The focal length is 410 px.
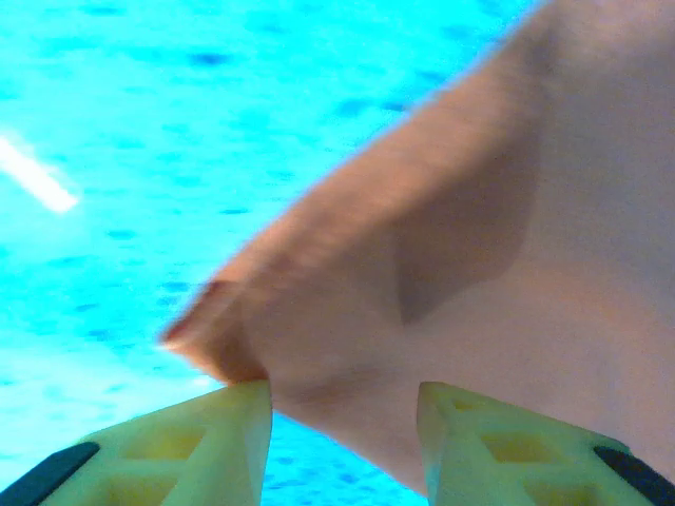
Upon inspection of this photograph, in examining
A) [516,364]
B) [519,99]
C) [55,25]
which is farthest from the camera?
[516,364]

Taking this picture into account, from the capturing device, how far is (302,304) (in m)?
0.094

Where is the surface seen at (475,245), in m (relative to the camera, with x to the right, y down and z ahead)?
(0.033, -0.002, 0.099)

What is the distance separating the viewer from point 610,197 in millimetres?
103

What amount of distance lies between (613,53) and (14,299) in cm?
13.1

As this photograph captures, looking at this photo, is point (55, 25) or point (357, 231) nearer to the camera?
point (55, 25)

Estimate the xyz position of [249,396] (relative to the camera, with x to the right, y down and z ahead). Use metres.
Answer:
(-0.017, 0.028, 0.080)

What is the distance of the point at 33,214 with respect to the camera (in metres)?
0.072

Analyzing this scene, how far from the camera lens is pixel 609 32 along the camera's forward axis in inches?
3.30

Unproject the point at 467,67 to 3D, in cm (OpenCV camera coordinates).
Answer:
(2.5, -3.6, 8.0)

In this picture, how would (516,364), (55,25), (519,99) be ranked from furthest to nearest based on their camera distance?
(516,364), (519,99), (55,25)

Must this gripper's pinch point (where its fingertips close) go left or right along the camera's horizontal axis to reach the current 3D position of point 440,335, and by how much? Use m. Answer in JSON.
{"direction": "right", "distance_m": 0.026}

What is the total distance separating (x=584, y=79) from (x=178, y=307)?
0.100m

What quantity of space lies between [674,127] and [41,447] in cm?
16.8

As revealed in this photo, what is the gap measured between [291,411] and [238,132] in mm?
72

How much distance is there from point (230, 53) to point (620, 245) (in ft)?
0.360

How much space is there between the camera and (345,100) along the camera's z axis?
0.077 m

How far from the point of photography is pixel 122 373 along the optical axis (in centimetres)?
9.1

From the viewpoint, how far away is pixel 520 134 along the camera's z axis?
0.089 m

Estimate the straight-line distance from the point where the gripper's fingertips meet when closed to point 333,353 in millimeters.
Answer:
13

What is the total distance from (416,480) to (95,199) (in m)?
0.127

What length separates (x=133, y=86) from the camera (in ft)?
0.221

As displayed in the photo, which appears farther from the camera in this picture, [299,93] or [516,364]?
[516,364]

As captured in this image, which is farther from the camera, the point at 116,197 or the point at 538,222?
the point at 538,222

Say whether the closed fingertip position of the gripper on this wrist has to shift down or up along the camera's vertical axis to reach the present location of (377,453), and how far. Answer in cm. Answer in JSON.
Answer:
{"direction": "down", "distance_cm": 2.7}

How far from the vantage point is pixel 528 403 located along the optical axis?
0.133 m

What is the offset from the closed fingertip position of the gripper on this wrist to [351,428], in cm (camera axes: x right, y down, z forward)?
(0.3, 1.6, 2.4)
